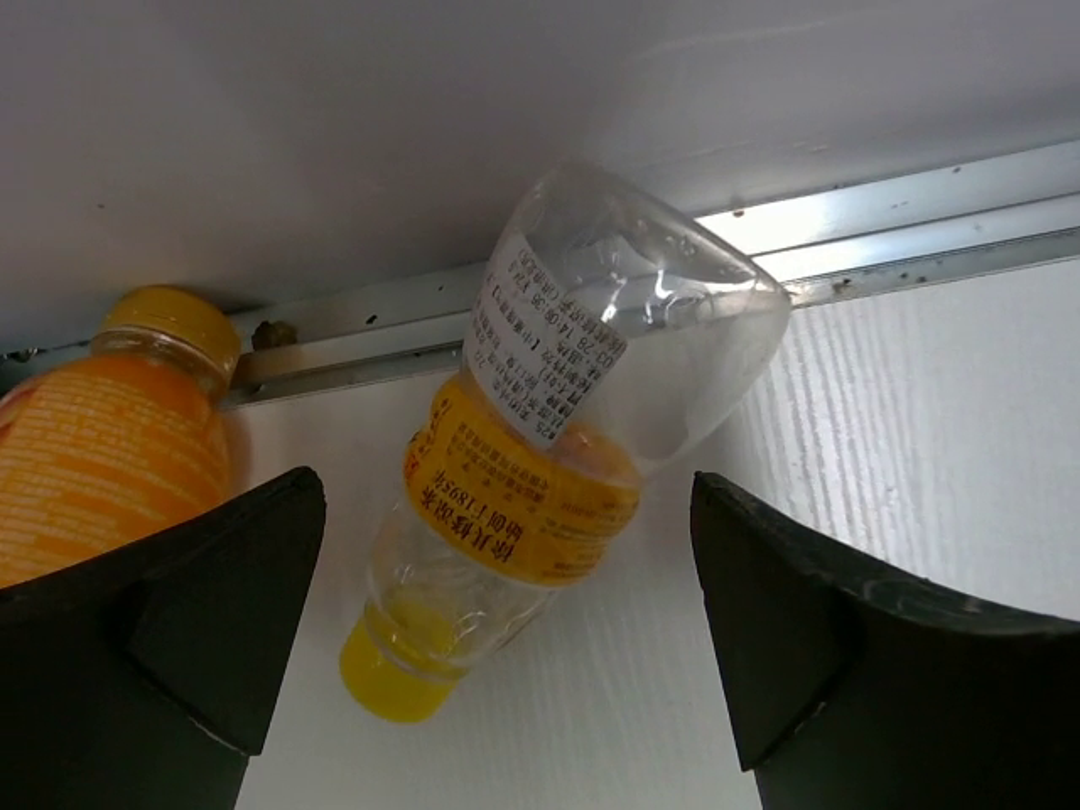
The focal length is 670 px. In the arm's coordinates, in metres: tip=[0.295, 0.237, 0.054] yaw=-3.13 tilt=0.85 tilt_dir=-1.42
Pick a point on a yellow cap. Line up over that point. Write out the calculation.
Yellow cap: at (166, 311)
Going straight down, the gripper lands at: (503, 485)
Gap right in the picture: about -0.108 m
Gap up in the picture: about 0.044 m
Picture right, in the arm's axes = (cos(yaw), sin(yaw)) = (cos(-3.13), sin(-3.13)) = (-1.000, -0.012)
Picture up, in the arm's axes = (-sin(yaw), cos(yaw)) = (0.012, -1.000)
Move = gap right * picture right + gap up * picture up = -0.108 * (-1.000, -0.012) + 0.044 * (0.012, -1.000) = (0.109, -0.043) m
New position = tip + move = (0.295, 0.237) + (0.109, -0.043) = (0.404, 0.194) m
Distance to move = sqrt(0.109^2 + (-0.043)^2) = 0.117 m
Lined up before the move (within 0.02 m)? 0.117 >= 0.02, so no
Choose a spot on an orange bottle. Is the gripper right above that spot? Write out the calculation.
Orange bottle: at (113, 454)
Going straight down, the gripper lands at: (503, 485)
Gap right in the picture: about -0.097 m
Gap up in the picture: about 0.005 m
Picture right, in the arm's axes = (cos(yaw), sin(yaw)) = (cos(-3.13), sin(-3.13)) = (-1.000, -0.012)
Picture up, in the arm's axes = (-sin(yaw), cos(yaw)) = (0.012, -1.000)
Move = gap right * picture right + gap up * picture up = -0.097 * (-1.000, -0.012) + 0.005 * (0.012, -1.000) = (0.097, -0.004) m
New position = tip + move = (0.295, 0.237) + (0.097, -0.004) = (0.392, 0.233) m
Distance to move = sqrt(0.097^2 + (-0.004)^2) = 0.097 m
Lined up (within 0.02 m)? 0.097 >= 0.02, so no
